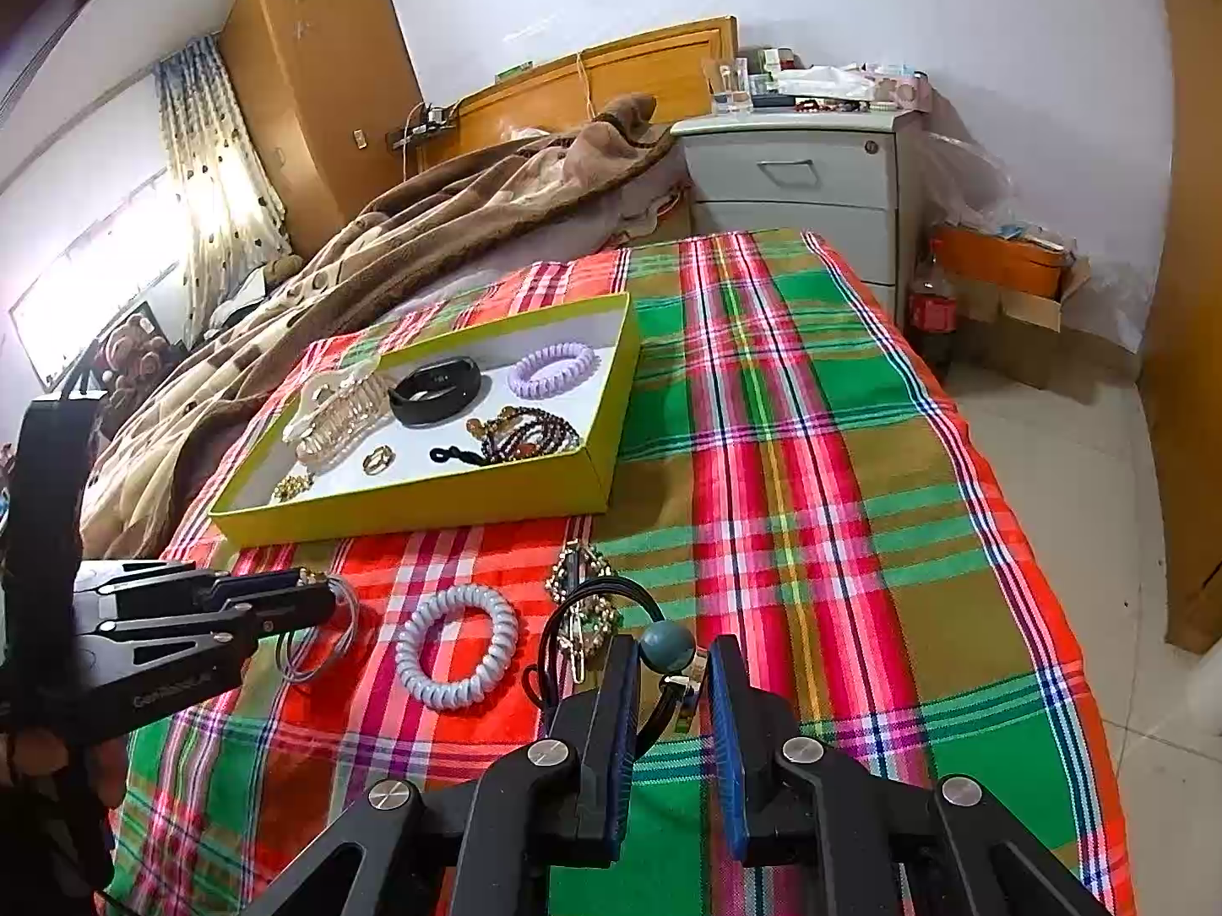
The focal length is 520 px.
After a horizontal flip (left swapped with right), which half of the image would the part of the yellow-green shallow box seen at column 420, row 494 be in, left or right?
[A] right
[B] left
A
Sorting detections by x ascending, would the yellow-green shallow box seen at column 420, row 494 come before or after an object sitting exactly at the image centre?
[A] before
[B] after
A
